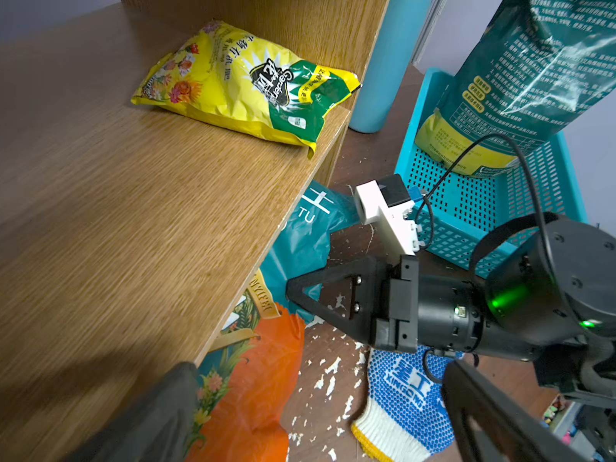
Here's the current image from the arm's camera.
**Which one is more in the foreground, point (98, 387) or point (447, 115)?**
point (98, 387)

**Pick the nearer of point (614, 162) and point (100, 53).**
point (100, 53)

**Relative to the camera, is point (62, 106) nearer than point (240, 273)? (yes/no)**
No

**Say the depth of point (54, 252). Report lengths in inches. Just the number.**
5.4

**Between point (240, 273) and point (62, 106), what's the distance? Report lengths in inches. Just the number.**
6.8

